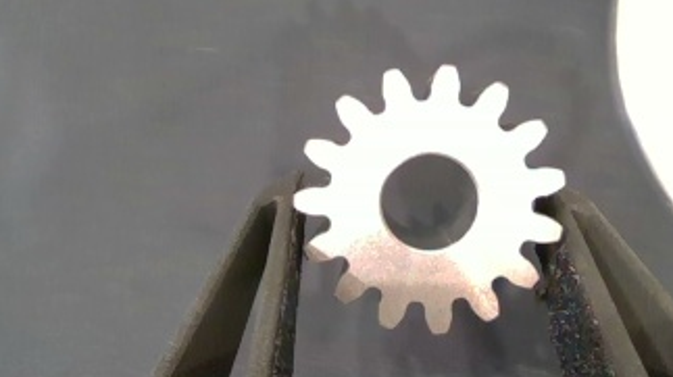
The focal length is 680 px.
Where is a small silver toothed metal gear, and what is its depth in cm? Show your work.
Pixel: (434, 126)
Edge pixels: (397, 72), (459, 297)
Size in pixels = sqrt((459 - 397)^2 + (297 - 72)^2) = 233 px
True size ≈ 3.6 cm
Depth = focal length * true size / size in pixels = 680 * 3.6 / 233 = 10.5 cm
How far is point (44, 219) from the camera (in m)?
0.181
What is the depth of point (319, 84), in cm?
17.7
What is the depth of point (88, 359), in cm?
18.4
